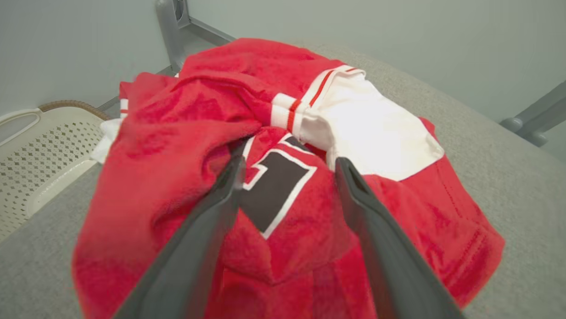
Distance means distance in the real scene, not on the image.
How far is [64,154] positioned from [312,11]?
0.668 meters

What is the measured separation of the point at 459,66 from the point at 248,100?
21.58 inches

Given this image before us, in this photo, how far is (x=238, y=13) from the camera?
67.5cm

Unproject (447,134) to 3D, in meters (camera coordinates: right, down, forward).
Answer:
(0.170, -0.025, 0.224)

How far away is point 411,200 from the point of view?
0.156 m

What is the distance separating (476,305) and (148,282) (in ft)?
0.614

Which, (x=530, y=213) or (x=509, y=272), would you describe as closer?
(x=509, y=272)

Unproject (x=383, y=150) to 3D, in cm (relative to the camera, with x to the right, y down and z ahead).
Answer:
(8.4, -0.8, 18.4)

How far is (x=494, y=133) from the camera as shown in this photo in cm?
24.6

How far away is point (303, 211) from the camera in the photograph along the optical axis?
0.101 m

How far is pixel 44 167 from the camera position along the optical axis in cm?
44.0

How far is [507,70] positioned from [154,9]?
753 mm

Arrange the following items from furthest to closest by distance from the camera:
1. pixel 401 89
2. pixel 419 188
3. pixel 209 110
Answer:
1. pixel 401 89
2. pixel 419 188
3. pixel 209 110

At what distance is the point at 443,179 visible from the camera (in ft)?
0.591

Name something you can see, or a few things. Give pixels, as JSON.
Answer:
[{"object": "garment", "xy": [172, 130]}]

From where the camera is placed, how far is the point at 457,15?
41.2 centimetres

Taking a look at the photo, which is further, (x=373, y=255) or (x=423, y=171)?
(x=423, y=171)

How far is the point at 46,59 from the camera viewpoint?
0.366 m
